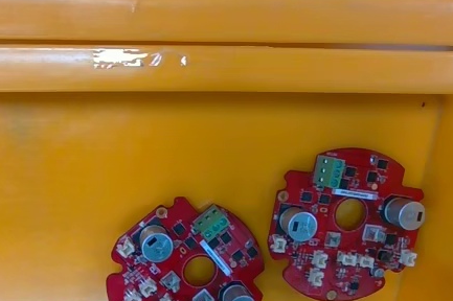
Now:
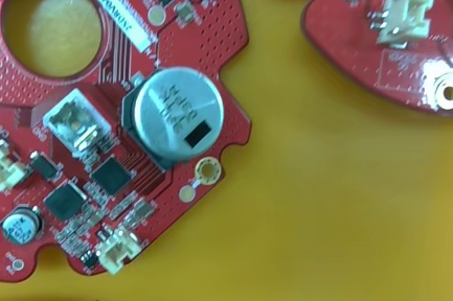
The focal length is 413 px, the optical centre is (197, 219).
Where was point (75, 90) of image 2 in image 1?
[204, 289]
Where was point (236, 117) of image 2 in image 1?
[257, 293]
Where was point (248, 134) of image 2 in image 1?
[261, 298]
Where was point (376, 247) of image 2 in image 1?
out of view
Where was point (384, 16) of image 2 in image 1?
[310, 273]
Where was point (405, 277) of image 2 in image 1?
out of view
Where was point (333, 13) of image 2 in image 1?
[293, 272]
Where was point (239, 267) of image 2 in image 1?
out of view
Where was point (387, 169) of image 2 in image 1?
out of view
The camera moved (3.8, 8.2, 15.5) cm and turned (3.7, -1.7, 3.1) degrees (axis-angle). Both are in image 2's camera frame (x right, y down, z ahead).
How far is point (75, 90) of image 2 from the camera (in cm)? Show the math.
Match in image 1: (204, 289)
Lens distortion: small
With the camera's turn undone = (204, 289) rotated by (-3.7, 1.7, -3.1) degrees = (221, 316)
Disparity in y = 316 - 90 = 226 px
Pixels from centre = 316 - 219 = 97 px
Depth = (focal length · move down - pixels from centre · move ahead) / disparity = (413 · 8.2 - 97 · 15.5) / 226 = (3386.6 - 1503.5) / 226 = 1883.1 / 226 = 8.3 cm
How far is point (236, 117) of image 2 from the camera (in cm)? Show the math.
Match in image 1: (257, 293)
Lens distortion: small
With the camera's turn undone = (257, 293) rotated by (-3.7, 1.7, -3.1) degrees = (275, 318)
Disparity in y = 318 - 117 = 201 px
Pixels from centre = 318 - 219 = 99 px
Depth = (focal length · move down - pixels from centre · move ahead) / disparity = (413 · 8.2 - 99 · 15.5) / 201 = (3386.6 - 1534.5) / 201 = 1852.1 / 201 = 9.2 cm
